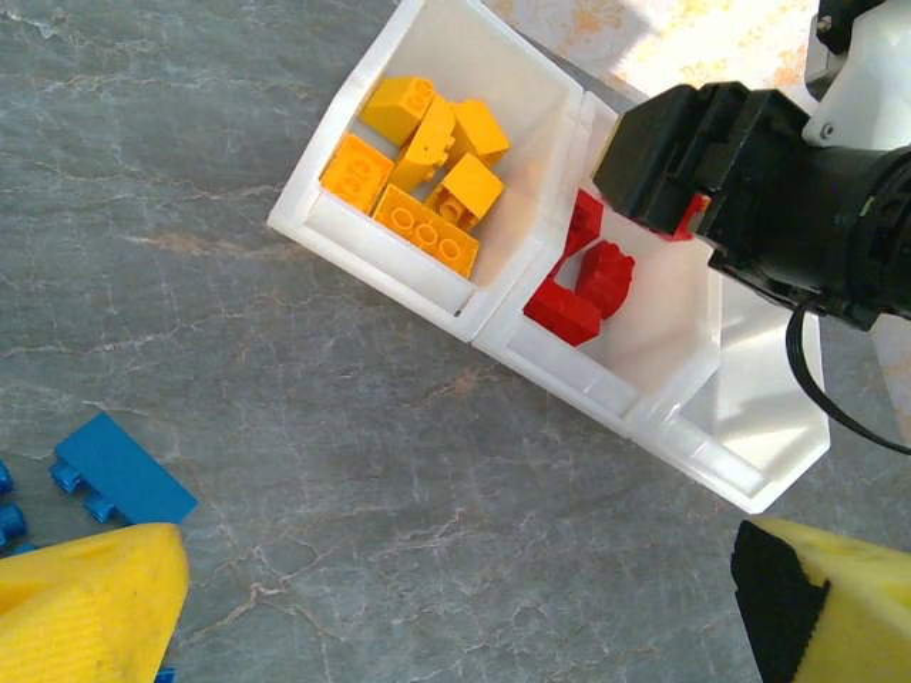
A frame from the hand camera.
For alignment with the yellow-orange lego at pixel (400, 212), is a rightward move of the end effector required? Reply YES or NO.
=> NO.
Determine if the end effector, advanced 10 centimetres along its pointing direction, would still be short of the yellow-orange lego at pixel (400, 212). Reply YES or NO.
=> YES.
